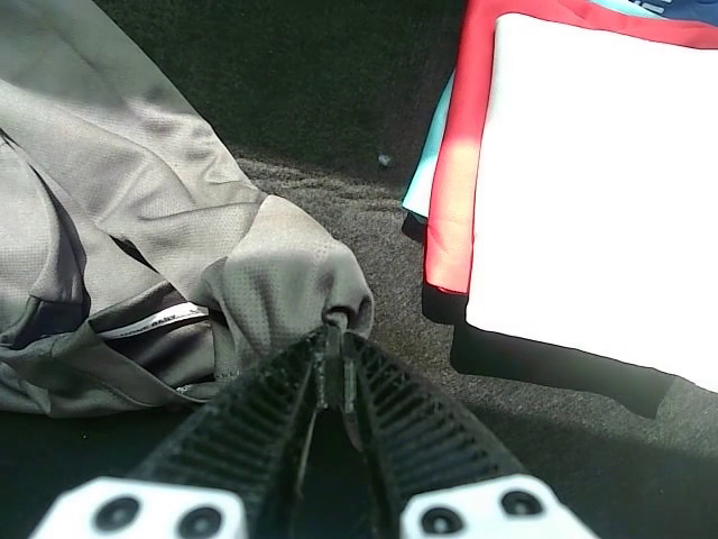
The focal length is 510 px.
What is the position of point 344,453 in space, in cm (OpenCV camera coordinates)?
(-0.5, 10.7, 28.8)

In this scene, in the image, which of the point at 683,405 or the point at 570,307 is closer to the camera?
the point at 570,307

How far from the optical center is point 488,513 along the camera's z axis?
75 millimetres

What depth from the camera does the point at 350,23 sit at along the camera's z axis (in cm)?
27.6

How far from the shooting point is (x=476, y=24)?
0.248m

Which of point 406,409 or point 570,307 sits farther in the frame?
point 570,307

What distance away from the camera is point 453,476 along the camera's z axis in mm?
85

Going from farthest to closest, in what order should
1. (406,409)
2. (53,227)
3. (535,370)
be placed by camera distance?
(535,370), (53,227), (406,409)

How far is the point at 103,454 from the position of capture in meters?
0.258

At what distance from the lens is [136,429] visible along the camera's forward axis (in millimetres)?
256

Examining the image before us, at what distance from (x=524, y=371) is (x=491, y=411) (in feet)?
0.102

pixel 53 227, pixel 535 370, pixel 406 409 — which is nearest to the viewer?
pixel 406 409

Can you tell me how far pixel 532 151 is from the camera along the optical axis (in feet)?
0.763

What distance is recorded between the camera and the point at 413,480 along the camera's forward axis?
85 millimetres

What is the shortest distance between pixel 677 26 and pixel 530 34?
0.080m

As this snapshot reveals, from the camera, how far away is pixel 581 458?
0.314 m

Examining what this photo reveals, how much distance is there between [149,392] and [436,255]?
0.144 metres

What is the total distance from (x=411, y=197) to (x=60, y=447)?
0.742 feet

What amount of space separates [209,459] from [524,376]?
0.831ft

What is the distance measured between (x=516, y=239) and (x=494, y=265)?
1.5 cm

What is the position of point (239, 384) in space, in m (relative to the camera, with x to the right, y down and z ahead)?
(-0.024, 0.026, 0.109)

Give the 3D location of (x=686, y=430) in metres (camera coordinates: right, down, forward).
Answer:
(0.209, 0.105, 0.320)

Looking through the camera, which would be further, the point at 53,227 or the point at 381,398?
the point at 53,227
